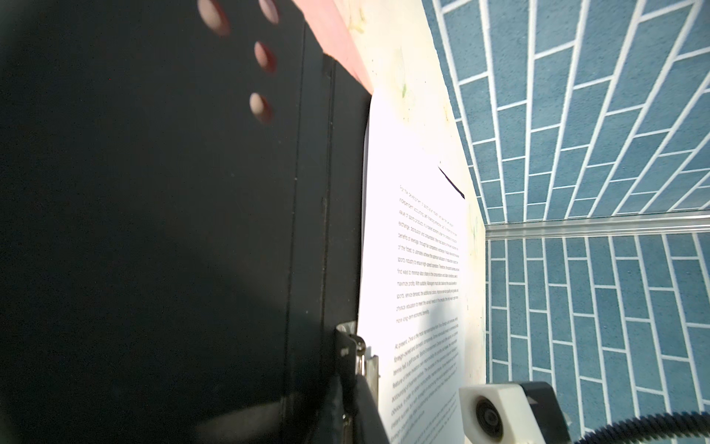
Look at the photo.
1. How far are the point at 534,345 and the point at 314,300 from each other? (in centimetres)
73.0 centimetres.
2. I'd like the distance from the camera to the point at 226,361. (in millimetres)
63 millimetres.
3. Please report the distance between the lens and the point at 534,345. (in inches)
23.7 inches.
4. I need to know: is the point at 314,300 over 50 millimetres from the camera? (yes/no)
Yes.
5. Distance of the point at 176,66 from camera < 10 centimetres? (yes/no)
Yes.
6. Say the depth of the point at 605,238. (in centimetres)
59.1 centimetres.
